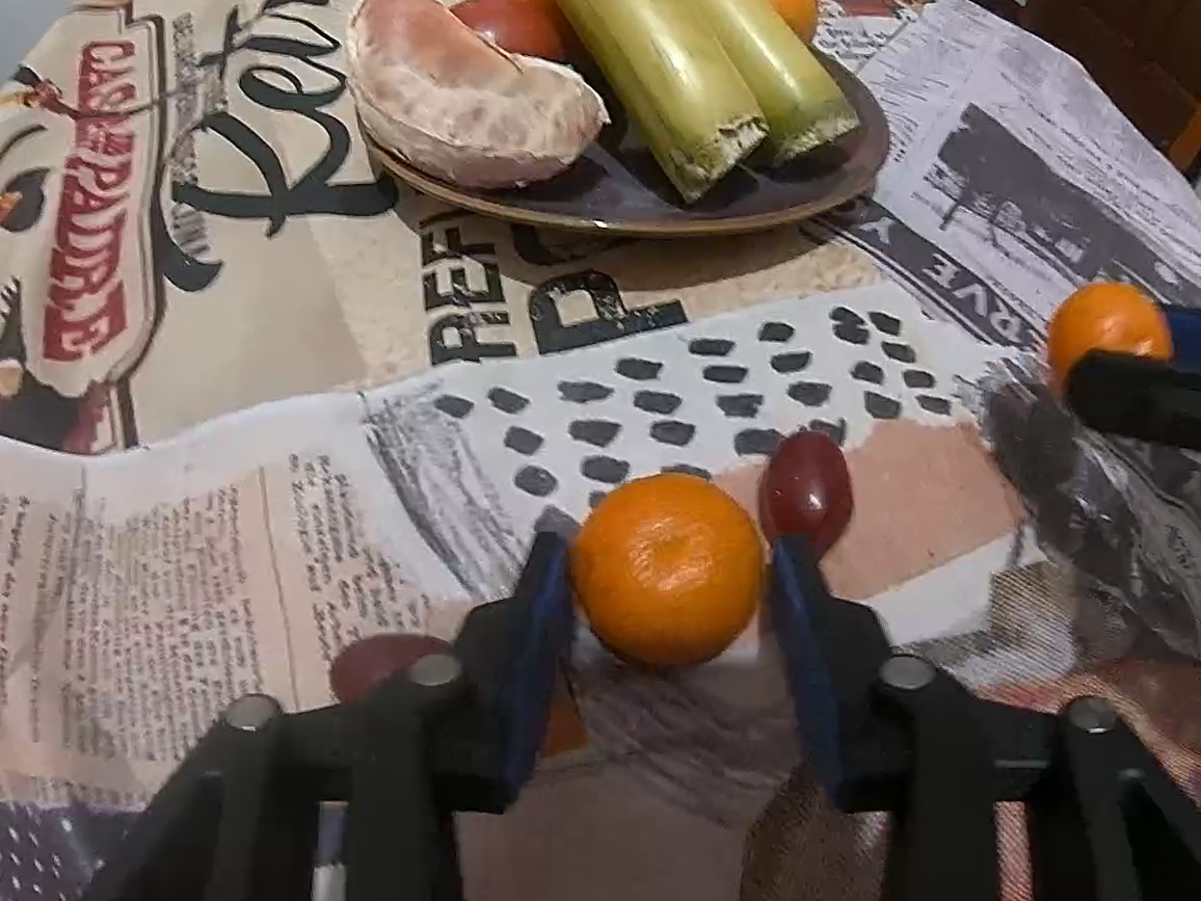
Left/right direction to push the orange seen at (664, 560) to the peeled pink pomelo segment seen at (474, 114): left.
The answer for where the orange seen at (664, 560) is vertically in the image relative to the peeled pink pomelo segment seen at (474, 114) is down.
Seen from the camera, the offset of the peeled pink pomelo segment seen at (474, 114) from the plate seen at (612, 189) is 3.6 cm to the left, 1.4 cm up and 3.0 cm back.
